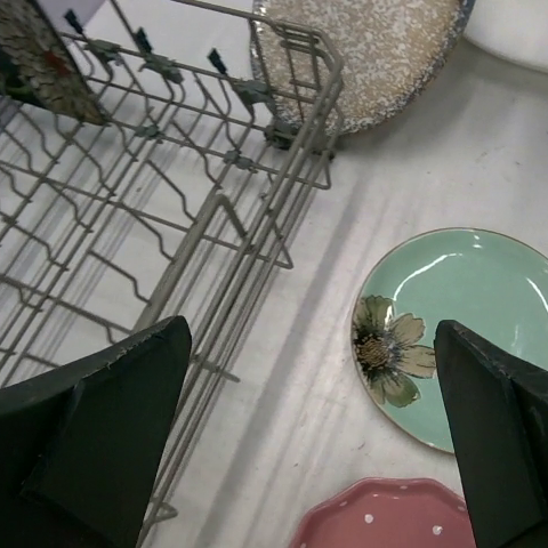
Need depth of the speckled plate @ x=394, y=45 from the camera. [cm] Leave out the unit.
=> 43.9
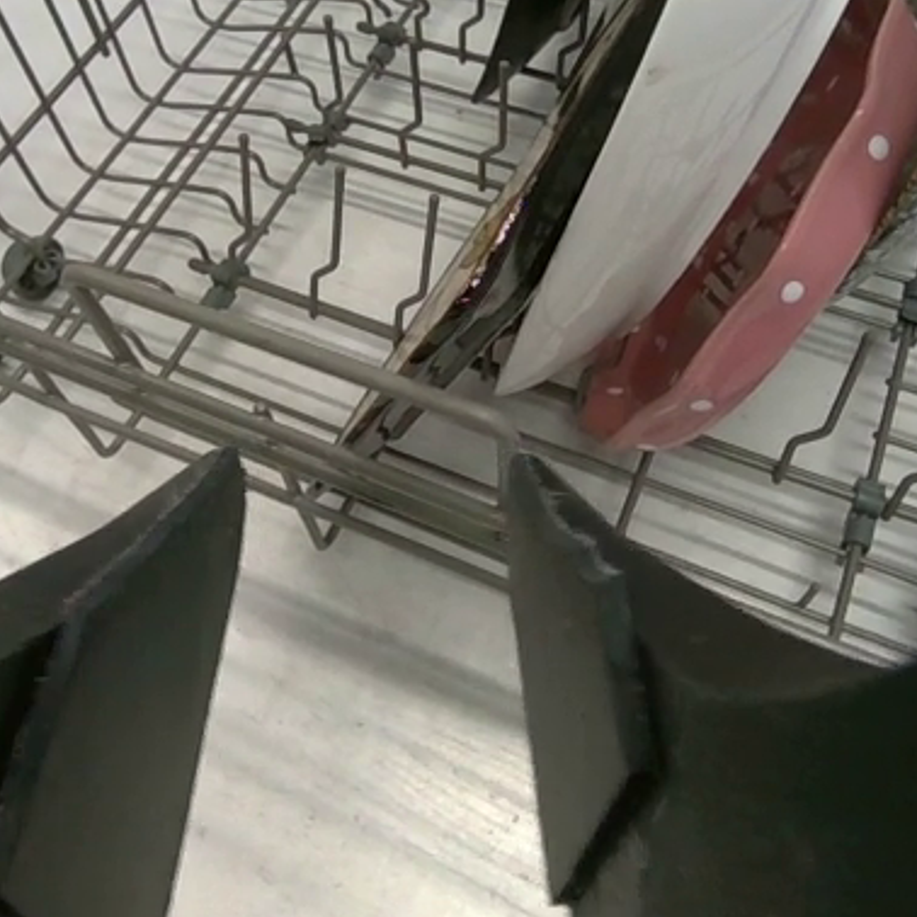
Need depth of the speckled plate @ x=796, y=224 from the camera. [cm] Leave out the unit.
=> 26.8
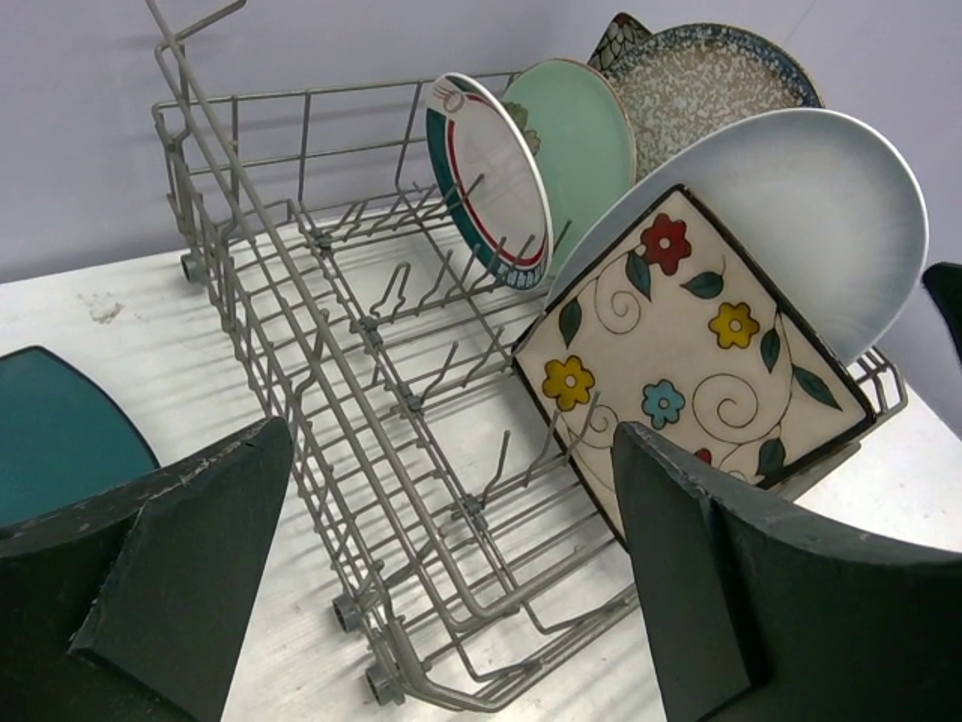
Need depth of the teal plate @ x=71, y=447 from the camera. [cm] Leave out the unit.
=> 42.7
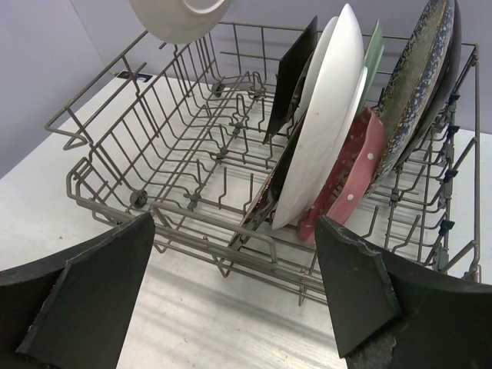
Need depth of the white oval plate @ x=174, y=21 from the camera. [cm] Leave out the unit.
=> 34.0
